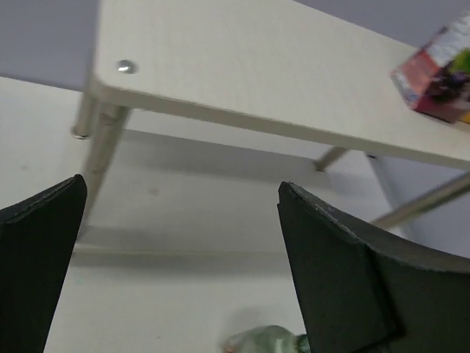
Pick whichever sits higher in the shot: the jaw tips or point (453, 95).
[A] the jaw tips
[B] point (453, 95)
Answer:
B
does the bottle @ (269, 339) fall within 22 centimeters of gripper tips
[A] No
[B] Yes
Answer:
A
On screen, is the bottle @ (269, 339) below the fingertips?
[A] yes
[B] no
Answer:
A
